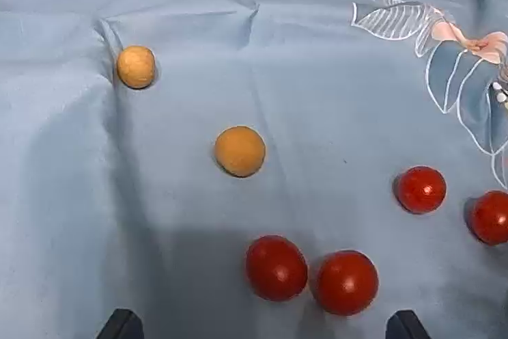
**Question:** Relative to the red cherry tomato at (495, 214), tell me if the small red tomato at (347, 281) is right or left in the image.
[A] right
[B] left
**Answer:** B

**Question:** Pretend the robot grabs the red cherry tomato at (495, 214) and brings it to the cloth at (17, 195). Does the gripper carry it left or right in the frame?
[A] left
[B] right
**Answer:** A

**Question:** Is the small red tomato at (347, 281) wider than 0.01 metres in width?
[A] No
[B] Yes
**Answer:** B

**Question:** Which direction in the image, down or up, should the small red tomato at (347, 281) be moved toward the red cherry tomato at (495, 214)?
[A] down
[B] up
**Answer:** B

